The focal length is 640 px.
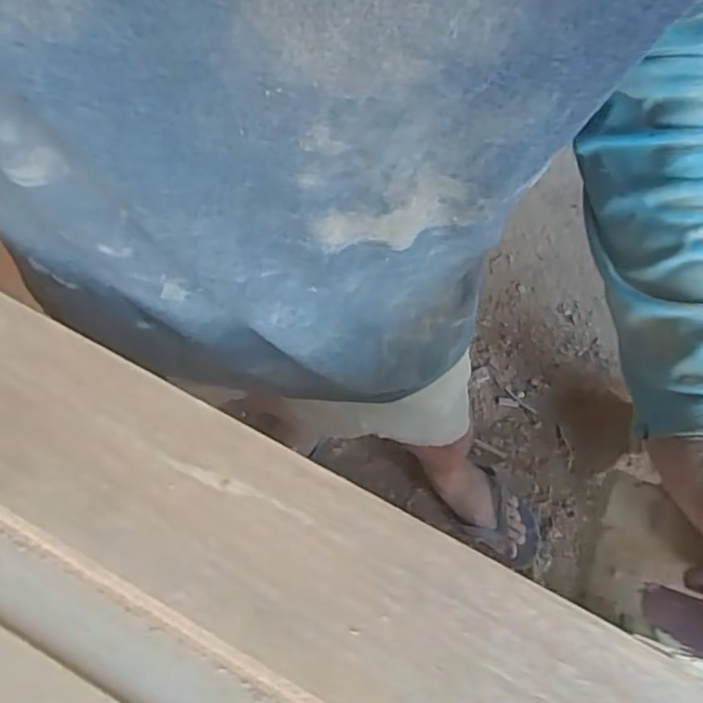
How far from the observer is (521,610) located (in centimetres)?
33.0

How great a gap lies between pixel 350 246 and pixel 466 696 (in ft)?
0.74

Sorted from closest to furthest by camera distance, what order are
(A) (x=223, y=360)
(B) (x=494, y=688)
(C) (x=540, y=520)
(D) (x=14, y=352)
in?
1. (B) (x=494, y=688)
2. (D) (x=14, y=352)
3. (A) (x=223, y=360)
4. (C) (x=540, y=520)

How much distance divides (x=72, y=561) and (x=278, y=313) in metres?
0.17

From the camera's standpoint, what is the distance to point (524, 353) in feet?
4.38

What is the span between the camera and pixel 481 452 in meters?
1.22

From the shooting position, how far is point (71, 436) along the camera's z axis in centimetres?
36.1

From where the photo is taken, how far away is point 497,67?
20.3 cm

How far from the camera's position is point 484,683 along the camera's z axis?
0.32 meters

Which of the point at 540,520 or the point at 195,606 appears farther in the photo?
the point at 540,520

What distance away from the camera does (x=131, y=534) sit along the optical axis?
1.124 feet

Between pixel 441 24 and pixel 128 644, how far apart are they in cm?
31.4

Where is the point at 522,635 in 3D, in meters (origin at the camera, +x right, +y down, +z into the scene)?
(0.085, 0.138, 0.327)

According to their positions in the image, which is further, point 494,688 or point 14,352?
point 14,352

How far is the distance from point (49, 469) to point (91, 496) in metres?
0.03

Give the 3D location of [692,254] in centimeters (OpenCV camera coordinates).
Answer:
(17.8, -5.1, 32.7)

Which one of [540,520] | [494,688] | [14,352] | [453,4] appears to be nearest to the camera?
[453,4]

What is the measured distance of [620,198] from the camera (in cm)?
35.1

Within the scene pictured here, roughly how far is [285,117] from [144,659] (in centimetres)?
26.6

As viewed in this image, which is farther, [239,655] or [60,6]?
[239,655]

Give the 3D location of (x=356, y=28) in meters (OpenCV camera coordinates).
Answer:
(0.001, -0.099, 0.189)

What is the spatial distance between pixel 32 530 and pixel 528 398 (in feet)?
3.55

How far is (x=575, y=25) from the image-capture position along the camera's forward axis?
0.18 metres
